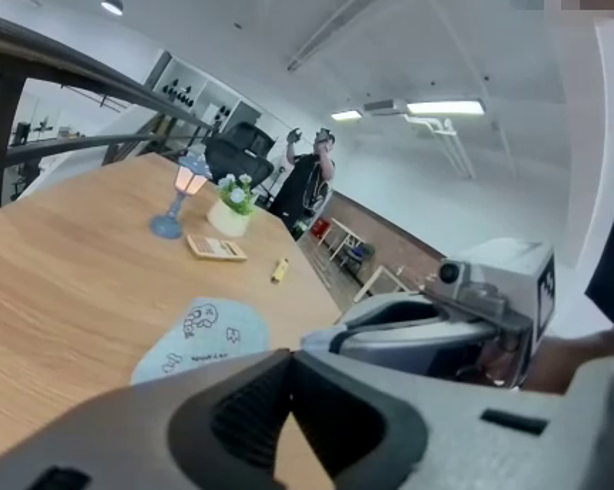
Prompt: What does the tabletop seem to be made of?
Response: It looks like wood, or a wood-effect surface.

Prompt: Give me the direct distance from the point at (99,248) to the potted plant @ (228,208).
Response: approximately 36.7 cm

Prompt: Is the separation between the point at (445,309) and the camera under 33 cm?
Response: yes

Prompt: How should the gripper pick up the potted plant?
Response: Grip it gently by the sides of the pot and keep it upright, without squeezing the flowers.

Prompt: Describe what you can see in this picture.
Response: A gripper is held over a wooden table with a small lamp, a potted plant, a pale blue cloth-like item and a few small objects, while a person stands in the room behind.

